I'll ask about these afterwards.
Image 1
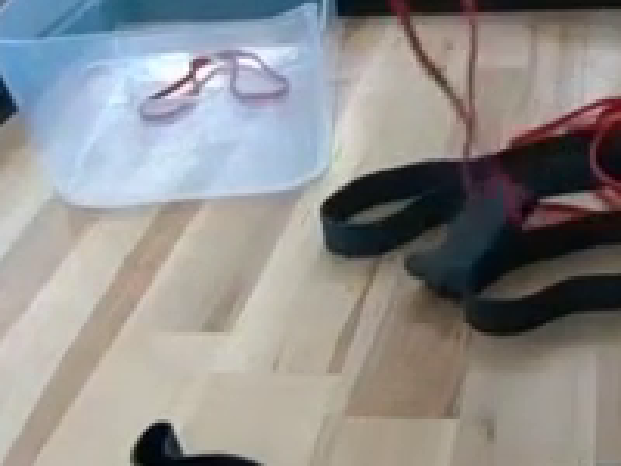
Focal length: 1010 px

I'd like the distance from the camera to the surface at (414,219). 41.0 cm
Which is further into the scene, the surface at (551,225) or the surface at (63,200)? The surface at (63,200)
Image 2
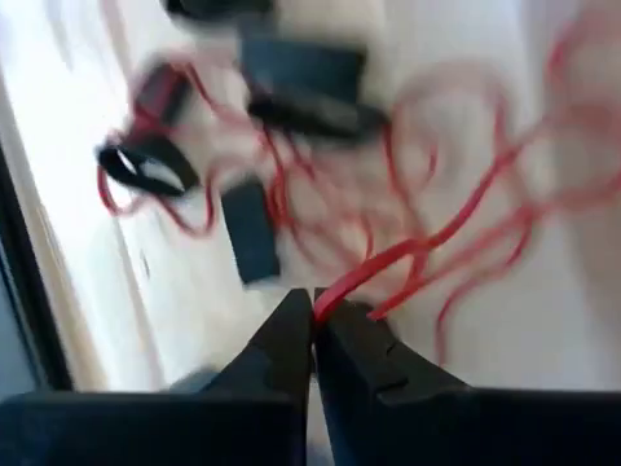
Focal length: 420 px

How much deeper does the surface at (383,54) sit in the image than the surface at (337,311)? 7.9 cm
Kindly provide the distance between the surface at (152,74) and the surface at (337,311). 16.8 cm
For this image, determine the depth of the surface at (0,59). 26.2 cm
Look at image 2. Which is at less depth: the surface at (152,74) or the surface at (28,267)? The surface at (152,74)
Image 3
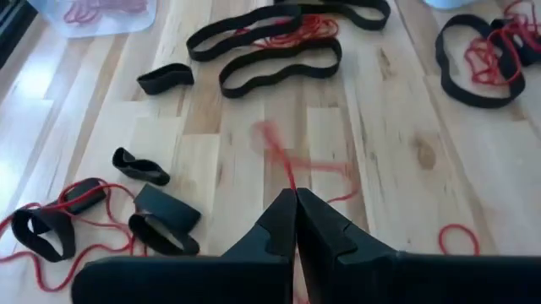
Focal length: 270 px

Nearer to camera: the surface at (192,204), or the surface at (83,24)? The surface at (192,204)
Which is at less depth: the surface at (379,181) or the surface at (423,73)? The surface at (379,181)
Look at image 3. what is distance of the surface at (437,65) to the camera 31.1 cm
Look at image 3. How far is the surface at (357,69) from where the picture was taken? 31.2 cm
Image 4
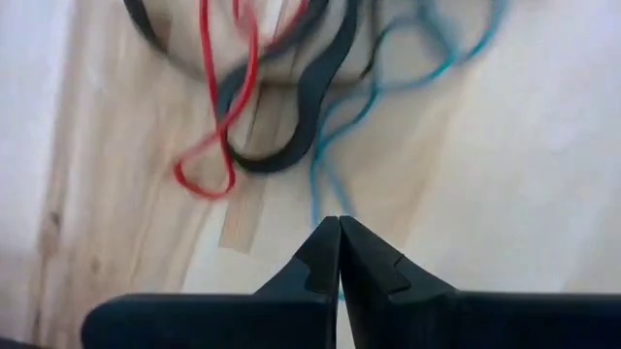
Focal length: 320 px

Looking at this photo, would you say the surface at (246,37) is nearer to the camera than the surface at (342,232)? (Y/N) N
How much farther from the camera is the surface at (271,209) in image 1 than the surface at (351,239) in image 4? 37.2 cm
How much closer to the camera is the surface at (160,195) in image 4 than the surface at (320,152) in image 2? 3.2 cm
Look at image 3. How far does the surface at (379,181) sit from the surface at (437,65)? 17.0 cm
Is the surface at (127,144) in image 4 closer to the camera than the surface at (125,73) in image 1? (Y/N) Y
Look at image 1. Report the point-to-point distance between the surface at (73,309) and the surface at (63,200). 9.4 cm
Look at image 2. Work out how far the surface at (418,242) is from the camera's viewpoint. 17.7 cm
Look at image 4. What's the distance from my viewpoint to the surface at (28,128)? 14.6 cm
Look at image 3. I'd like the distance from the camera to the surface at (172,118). 28.5 cm
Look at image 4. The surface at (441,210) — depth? 15.7 cm
